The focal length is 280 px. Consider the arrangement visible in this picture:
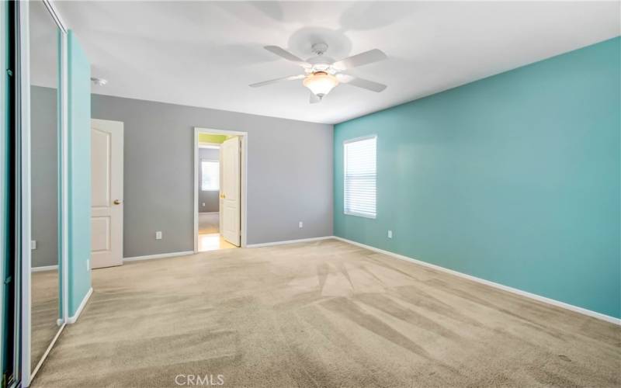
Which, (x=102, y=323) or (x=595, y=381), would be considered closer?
(x=595, y=381)

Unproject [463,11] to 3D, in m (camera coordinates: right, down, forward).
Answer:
(1.17, -1.39, 2.17)

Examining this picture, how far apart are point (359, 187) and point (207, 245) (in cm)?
326

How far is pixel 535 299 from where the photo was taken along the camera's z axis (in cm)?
305

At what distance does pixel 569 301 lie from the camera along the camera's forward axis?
2828mm

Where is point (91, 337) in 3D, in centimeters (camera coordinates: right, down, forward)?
(-173, 114, 224)

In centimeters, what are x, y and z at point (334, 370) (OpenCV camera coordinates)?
(16, 116, 187)

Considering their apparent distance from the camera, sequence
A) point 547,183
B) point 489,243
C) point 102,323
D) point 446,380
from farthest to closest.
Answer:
point 489,243, point 547,183, point 102,323, point 446,380

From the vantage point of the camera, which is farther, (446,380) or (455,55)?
(455,55)

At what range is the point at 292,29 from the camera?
241cm

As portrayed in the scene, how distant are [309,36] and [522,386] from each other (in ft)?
9.79

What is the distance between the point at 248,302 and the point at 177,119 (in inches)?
134

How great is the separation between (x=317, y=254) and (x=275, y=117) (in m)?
2.81

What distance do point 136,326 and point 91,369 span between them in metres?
0.58

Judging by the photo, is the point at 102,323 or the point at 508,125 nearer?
the point at 102,323

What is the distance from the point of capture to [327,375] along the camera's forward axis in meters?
1.82

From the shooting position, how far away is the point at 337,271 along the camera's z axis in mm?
3990

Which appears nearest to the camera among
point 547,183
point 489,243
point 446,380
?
point 446,380

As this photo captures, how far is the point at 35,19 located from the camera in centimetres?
190

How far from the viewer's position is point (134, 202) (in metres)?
4.48

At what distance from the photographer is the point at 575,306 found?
9.12 ft

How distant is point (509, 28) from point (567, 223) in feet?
6.47

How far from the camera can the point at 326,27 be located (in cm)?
238
